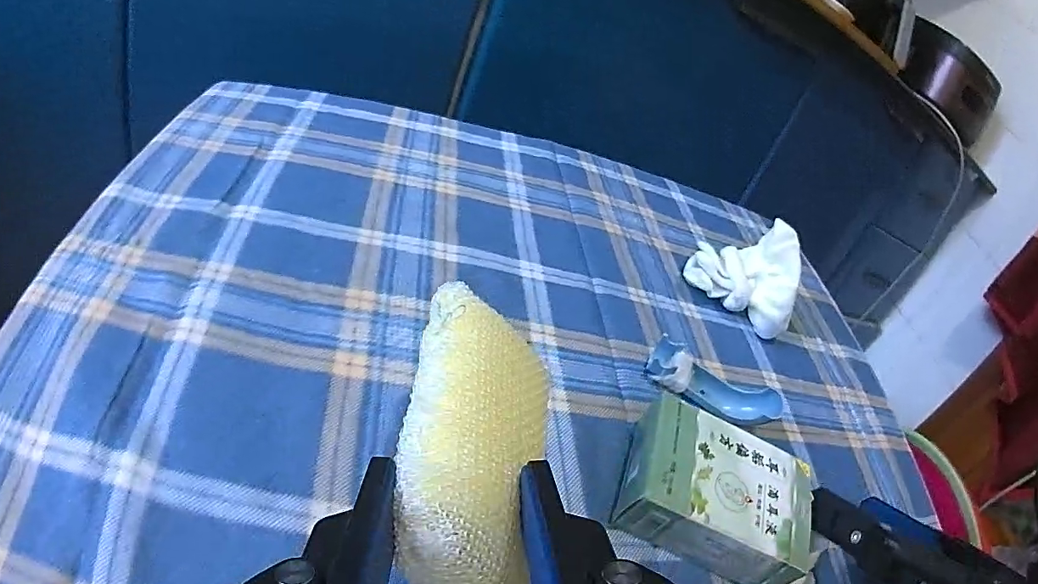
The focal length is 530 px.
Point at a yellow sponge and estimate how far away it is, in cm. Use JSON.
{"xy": [474, 422], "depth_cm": 12.1}
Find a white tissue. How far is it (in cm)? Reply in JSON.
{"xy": [761, 276], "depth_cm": 29.0}
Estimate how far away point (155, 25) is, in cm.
39.7
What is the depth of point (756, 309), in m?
0.291
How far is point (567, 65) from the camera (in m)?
0.520
